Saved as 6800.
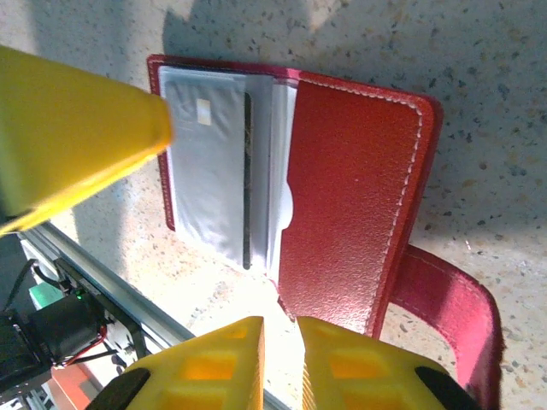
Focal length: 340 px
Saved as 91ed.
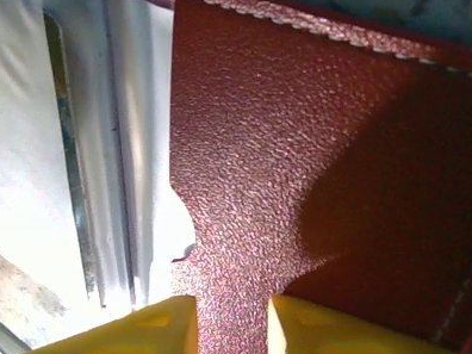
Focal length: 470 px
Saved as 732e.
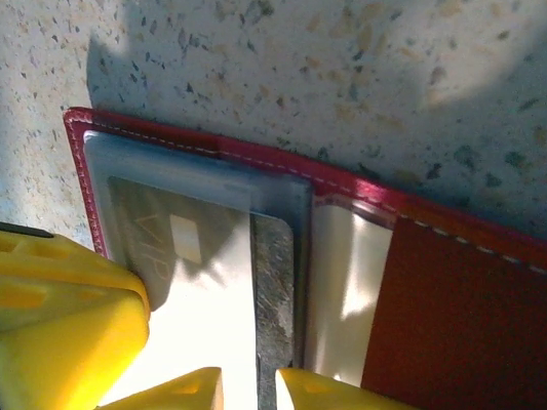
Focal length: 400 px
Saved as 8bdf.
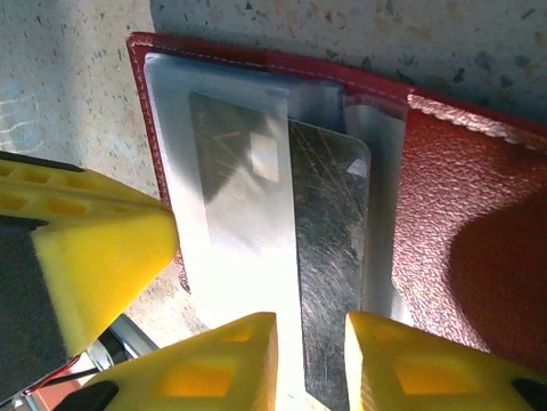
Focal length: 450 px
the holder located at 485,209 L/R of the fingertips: right
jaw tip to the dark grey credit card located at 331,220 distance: 2.4 centimetres
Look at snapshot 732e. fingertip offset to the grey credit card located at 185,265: left 1.7 centimetres, up 2.1 centimetres, forward 2.0 centimetres
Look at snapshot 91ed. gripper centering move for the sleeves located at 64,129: left 3.5 centimetres, up 3.2 centimetres
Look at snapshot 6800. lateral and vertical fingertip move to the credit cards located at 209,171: left 3.3 centimetres, up 1.7 centimetres
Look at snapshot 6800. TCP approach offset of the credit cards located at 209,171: 8.5 centimetres
